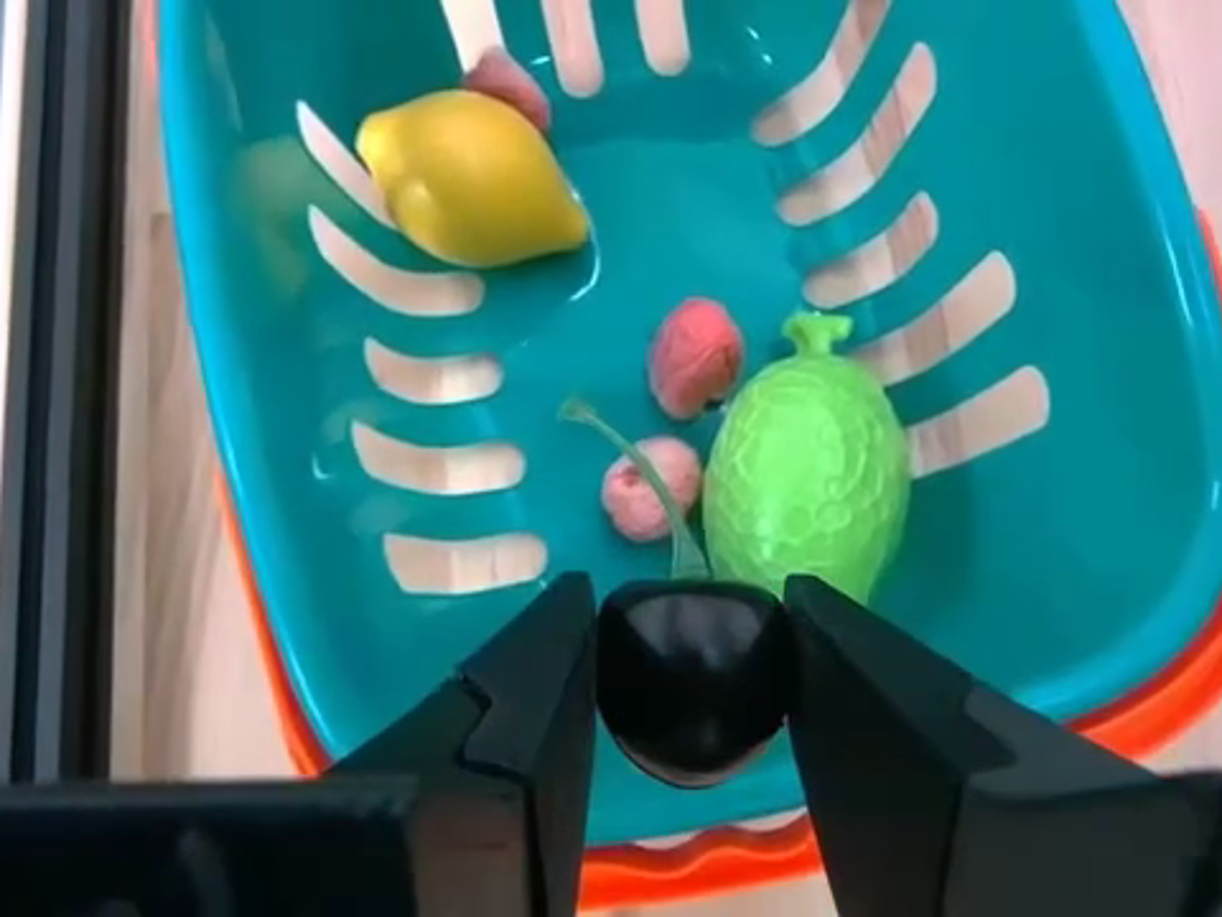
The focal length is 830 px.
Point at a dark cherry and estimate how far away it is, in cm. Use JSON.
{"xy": [691, 635], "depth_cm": 9.4}
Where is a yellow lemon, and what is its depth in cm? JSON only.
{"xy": [459, 156], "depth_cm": 20.2}
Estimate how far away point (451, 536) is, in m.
0.210
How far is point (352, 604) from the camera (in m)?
0.140
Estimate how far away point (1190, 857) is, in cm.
3.8
